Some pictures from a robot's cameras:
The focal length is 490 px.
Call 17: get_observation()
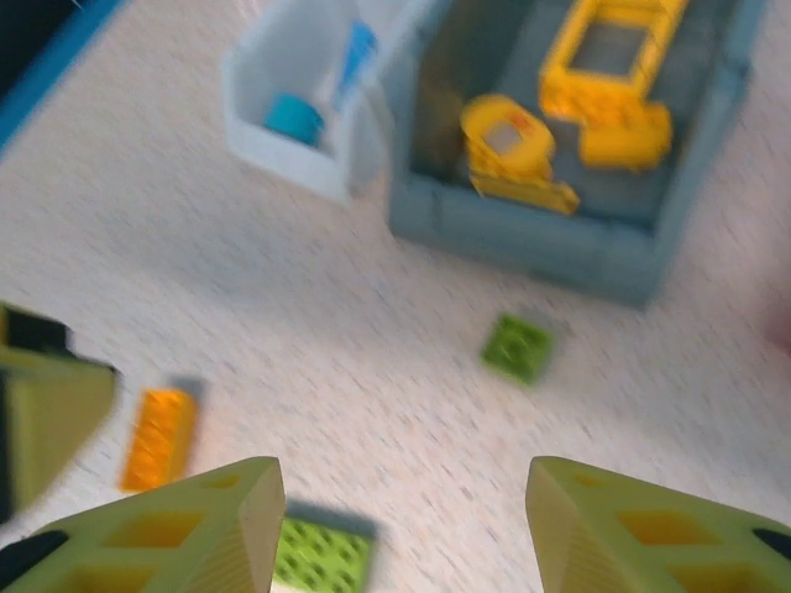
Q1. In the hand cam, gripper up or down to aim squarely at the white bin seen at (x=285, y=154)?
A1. Up from the camera's view.

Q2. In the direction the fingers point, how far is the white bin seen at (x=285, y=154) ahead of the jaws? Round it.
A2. Estimated 11 inches.

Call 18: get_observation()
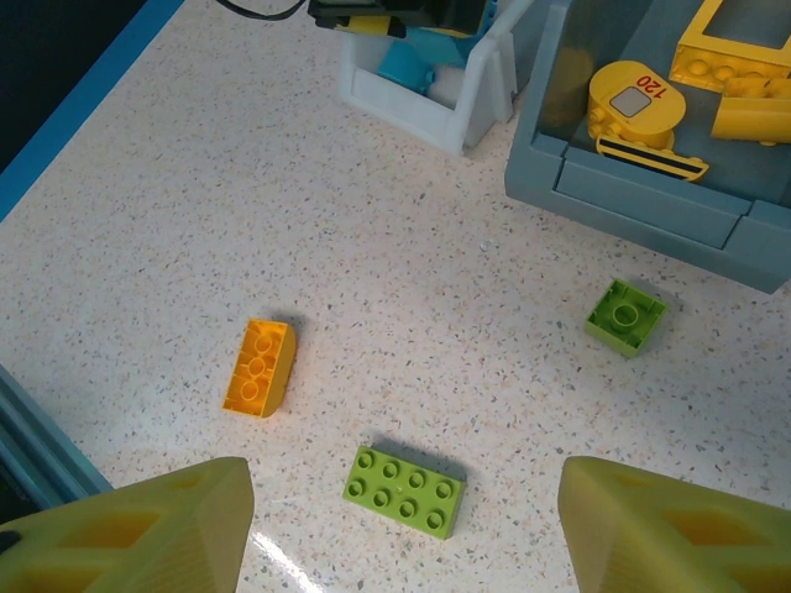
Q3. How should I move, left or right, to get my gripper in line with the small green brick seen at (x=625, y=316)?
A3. It's right for the small green brick seen at (x=625, y=316).

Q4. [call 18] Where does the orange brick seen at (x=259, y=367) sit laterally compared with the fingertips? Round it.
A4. Best guess: 4 inches left.

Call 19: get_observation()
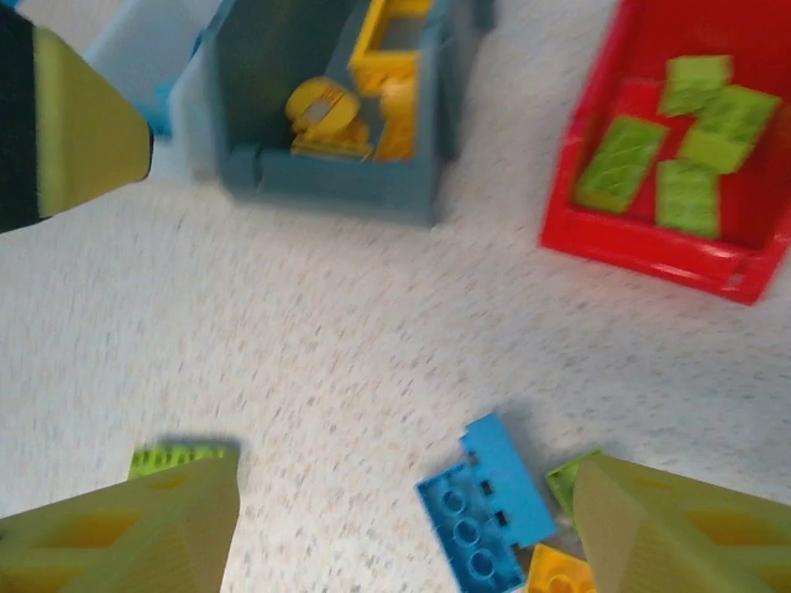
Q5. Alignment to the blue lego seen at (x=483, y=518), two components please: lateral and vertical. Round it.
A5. Shift 2 inches right and 5 inches down.

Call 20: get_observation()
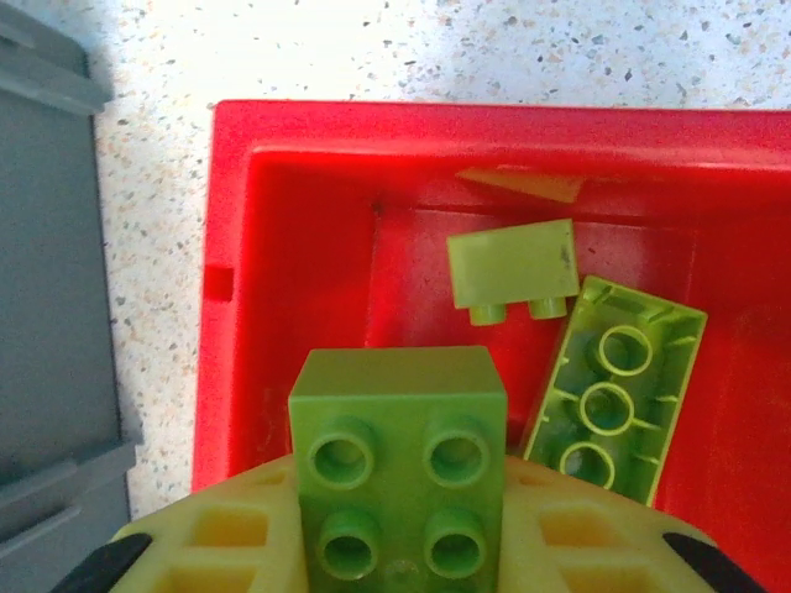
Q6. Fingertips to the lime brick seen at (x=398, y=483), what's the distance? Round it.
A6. It's 1 inch.

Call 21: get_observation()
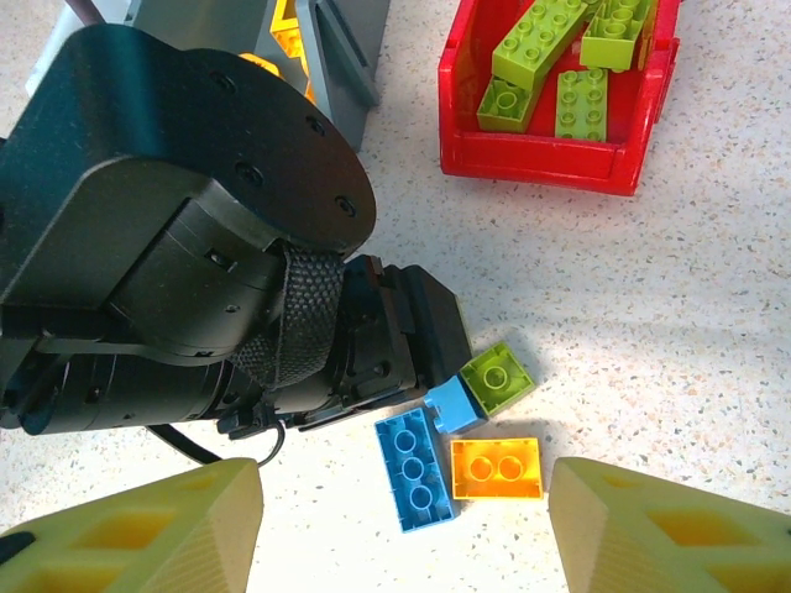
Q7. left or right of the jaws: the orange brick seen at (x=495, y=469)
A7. For the orange brick seen at (x=495, y=469), it's right.

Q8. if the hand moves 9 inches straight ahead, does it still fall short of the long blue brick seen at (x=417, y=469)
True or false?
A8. false

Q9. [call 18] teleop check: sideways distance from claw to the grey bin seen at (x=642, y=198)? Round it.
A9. Maybe 5 inches right.

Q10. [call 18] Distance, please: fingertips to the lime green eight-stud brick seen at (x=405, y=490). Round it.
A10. The fingertips are 7 inches from the lime green eight-stud brick seen at (x=405, y=490).

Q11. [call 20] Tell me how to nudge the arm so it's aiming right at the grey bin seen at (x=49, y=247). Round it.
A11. Move 5 inches left and 1 inch up.

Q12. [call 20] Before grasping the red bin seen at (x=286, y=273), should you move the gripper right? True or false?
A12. false

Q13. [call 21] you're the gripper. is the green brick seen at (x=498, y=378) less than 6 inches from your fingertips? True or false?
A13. false

